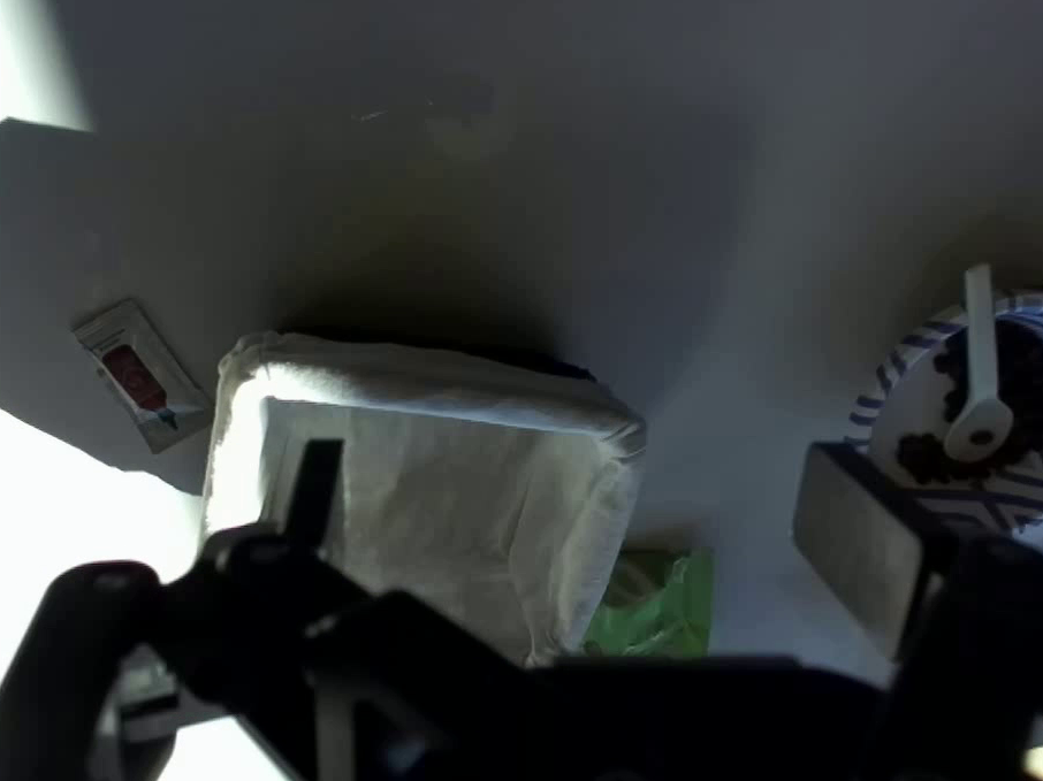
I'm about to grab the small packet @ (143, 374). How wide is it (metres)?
about 0.035m
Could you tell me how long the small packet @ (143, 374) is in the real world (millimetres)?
about 74mm
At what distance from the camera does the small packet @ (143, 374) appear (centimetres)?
about 42.0cm
